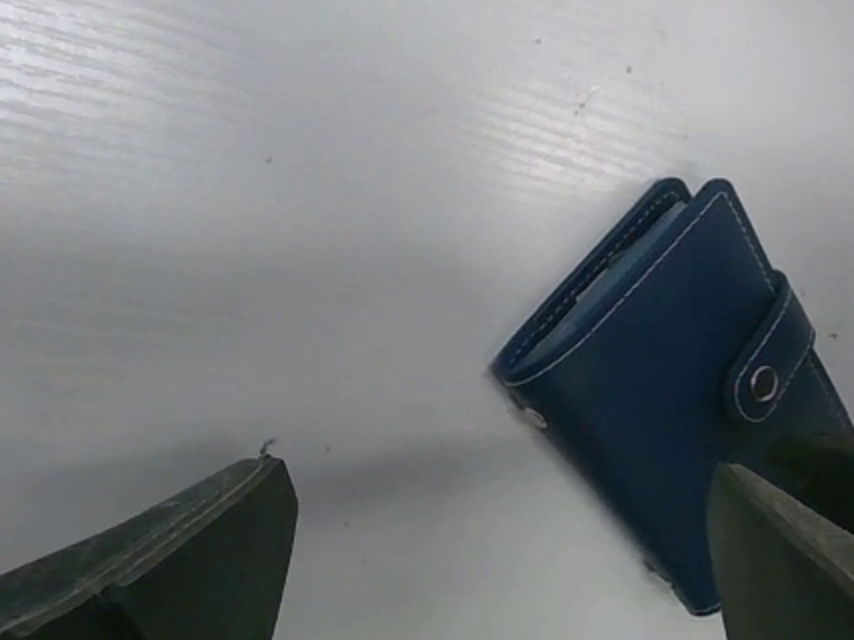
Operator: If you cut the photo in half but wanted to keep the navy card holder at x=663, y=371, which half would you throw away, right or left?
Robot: left
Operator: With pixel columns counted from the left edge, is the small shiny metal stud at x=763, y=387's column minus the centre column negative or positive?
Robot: positive
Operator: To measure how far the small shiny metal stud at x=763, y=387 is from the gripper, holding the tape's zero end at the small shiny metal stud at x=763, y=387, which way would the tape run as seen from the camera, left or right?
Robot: left
